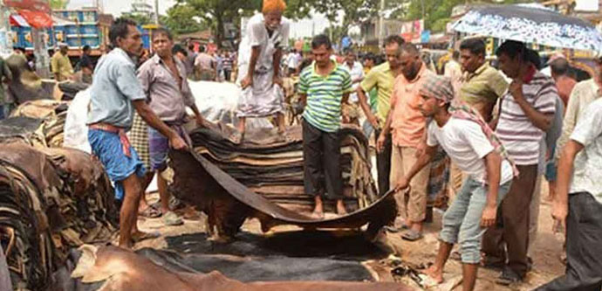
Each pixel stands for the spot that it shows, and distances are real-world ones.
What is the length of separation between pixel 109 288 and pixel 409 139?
12.1 feet

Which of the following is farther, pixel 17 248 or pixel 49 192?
pixel 49 192

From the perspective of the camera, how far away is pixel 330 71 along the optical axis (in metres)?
5.11

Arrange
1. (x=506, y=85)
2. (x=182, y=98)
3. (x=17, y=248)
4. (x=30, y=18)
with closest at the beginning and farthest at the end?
(x=17, y=248) → (x=506, y=85) → (x=182, y=98) → (x=30, y=18)

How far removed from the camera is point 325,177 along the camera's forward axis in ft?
17.0

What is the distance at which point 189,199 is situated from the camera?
4.64 meters

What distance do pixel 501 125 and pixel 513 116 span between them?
0.13 metres

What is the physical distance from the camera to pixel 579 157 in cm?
326

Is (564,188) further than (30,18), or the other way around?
(30,18)

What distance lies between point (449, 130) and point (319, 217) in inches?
71.1

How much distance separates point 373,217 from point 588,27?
210 cm

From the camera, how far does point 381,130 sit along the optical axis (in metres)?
5.98

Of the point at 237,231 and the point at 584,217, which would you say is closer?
the point at 584,217

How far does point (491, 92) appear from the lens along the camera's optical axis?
466 cm

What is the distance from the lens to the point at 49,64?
61.0ft

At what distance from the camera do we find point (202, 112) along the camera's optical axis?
798 cm

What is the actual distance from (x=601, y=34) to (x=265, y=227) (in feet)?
9.97

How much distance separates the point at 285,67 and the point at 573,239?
18.4 meters

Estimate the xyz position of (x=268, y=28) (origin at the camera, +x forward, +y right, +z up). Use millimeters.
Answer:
(5840, -337, 1204)

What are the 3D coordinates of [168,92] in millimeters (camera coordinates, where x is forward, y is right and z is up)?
(5316, -1239, 499)

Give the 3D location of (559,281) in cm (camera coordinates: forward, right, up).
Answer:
(325, 148, -78)

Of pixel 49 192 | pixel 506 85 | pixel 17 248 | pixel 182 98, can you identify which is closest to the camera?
pixel 17 248

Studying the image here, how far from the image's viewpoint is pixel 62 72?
13.6m
